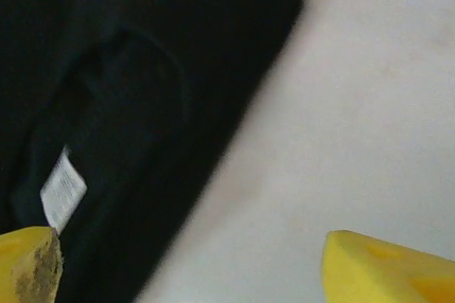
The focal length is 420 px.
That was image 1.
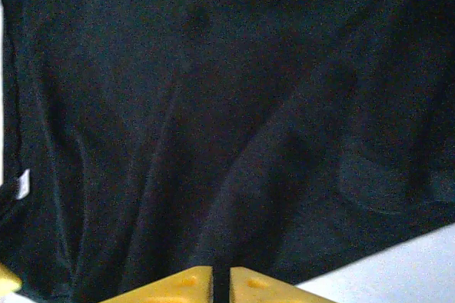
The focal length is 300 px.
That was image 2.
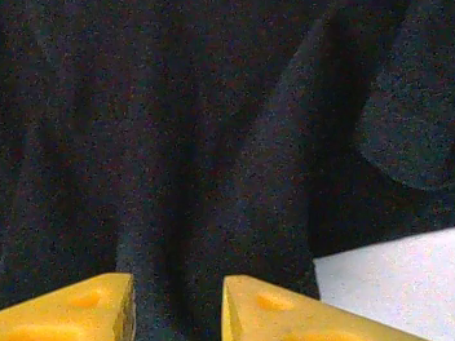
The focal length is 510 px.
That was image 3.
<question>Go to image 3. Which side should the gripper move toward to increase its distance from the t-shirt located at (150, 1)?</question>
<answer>right</answer>
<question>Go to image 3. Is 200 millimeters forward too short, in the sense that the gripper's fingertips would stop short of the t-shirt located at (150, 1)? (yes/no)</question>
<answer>No.</answer>
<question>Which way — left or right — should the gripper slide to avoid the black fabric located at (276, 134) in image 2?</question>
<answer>left</answer>
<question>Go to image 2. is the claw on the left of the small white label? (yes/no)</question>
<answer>No.</answer>
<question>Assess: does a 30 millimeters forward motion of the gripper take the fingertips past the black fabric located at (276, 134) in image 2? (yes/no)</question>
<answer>No.</answer>
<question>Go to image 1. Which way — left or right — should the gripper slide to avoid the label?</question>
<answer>right</answer>
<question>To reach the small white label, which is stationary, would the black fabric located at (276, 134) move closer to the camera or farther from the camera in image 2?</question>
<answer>farther</answer>
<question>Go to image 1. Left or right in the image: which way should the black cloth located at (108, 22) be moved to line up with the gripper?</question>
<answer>right</answer>
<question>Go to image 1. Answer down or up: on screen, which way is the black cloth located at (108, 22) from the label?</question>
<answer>up</answer>
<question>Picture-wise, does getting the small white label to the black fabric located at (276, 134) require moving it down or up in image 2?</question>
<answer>up</answer>
